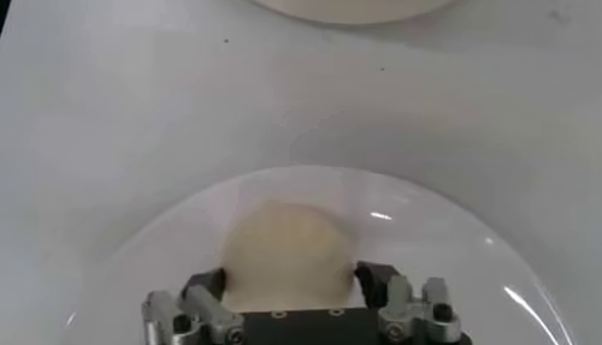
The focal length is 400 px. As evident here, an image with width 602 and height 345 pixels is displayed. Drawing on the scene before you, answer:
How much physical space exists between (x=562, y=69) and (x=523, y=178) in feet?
0.286

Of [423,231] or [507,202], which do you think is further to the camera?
[507,202]

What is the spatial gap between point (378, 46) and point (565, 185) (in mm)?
159

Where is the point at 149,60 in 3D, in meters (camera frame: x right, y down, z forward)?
(-0.104, -0.076, 0.266)

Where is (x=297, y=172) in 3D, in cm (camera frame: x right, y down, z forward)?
(-0.2, 0.0, 23.9)

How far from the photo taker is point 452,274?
24.9 centimetres

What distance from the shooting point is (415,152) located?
274 millimetres

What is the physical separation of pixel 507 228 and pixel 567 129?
8.5cm

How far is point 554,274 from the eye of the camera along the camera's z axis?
0.880 ft

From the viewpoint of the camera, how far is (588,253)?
0.896ft

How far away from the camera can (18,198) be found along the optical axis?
240 mm

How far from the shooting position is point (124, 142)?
0.254 meters

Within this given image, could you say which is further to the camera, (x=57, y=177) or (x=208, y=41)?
(x=208, y=41)

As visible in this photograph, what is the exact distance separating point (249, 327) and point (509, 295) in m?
0.178

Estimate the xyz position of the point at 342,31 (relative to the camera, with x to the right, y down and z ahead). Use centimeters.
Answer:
(2.9, -9.9, 28.5)

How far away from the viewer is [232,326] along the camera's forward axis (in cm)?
14.5

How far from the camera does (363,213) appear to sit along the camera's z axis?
246mm

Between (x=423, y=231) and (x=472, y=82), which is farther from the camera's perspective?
(x=472, y=82)

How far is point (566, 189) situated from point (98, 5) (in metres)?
0.346

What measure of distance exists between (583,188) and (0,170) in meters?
0.388

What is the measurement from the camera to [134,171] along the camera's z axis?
252mm
